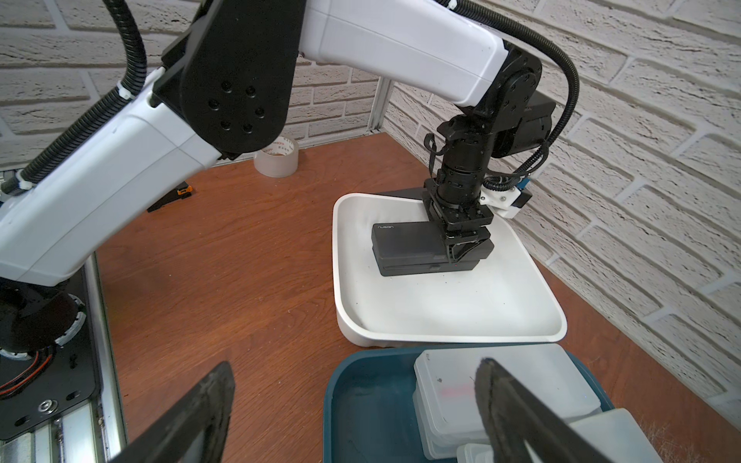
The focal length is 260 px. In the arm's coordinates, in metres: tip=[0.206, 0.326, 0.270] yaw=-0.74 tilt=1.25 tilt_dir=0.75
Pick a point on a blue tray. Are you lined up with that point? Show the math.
Blue tray: pixel (371, 431)
Spot straight below the gripper: (302, 459)
Offset right in the picture: about 0.076 m
Offset up in the picture: about 0.025 m
Picture right, in the arm's axes = (cos(yaw), sin(yaw)) = (cos(-0.74), sin(-0.74)) = (0.738, -0.674)
Picture up, in the arm's axes = (-sin(yaw), cos(yaw)) = (0.674, 0.738)
Move = offset right * picture right + offset up * picture up = 0.076 * (0.738, -0.674) + 0.025 * (0.674, 0.738) = (0.073, -0.033) m
New position = tip + move = (0.206, 0.326) + (0.073, -0.033) = (0.279, 0.293) m
Distance to move = sqrt(0.073^2 + (-0.033)^2) = 0.080 m
Lined up (within 0.02 m)? 0.080 >= 0.02, so no
